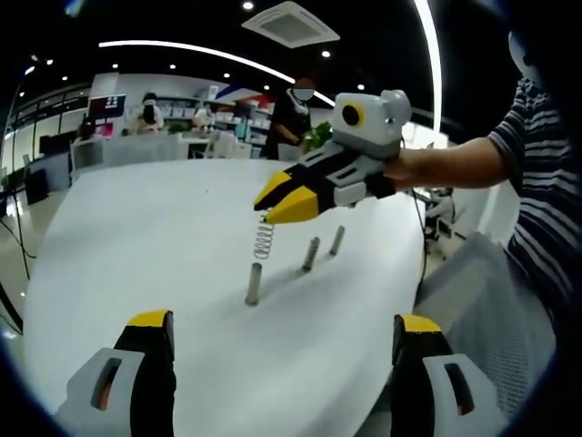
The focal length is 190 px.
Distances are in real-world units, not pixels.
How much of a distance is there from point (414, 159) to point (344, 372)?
0.26 meters

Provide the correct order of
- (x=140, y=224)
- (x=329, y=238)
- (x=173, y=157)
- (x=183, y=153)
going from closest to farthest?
(x=140, y=224), (x=329, y=238), (x=173, y=157), (x=183, y=153)

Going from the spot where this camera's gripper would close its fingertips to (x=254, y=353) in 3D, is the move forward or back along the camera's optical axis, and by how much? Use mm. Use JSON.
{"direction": "forward", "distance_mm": 43}

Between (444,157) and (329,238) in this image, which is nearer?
(444,157)

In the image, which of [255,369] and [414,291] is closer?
[255,369]

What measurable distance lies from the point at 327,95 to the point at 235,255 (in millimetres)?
5670

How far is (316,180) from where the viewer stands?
180 mm

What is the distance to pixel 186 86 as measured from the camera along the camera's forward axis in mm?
3386

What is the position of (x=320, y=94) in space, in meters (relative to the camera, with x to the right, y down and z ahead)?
(0.893, -3.735, 4.494)

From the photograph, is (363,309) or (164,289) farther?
(363,309)

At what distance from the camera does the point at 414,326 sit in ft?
0.25

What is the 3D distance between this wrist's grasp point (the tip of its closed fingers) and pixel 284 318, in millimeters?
107

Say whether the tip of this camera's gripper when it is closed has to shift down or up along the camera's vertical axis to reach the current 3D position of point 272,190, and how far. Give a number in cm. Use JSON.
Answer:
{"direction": "up", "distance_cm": 9.3}

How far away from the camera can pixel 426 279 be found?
323 millimetres

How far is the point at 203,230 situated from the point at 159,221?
0.346 ft

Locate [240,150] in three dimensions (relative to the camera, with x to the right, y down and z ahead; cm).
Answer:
(-82.3, -127.7, 302.5)

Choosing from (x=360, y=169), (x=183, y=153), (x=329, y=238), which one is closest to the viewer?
(x=360, y=169)

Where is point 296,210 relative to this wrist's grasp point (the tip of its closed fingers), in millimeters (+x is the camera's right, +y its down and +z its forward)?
(3, -72, 53)

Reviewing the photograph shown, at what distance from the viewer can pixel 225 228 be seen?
37.4 centimetres

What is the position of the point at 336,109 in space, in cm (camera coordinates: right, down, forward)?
(5.2, -12.9, 18.2)

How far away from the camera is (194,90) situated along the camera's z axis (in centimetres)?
357.6

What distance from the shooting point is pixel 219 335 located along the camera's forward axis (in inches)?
6.61

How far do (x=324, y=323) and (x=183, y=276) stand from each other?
0.637 ft

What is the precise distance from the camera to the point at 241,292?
23.2 centimetres

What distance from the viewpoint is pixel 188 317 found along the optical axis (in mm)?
175

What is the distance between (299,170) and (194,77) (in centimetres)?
546.0

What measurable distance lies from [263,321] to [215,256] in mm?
138
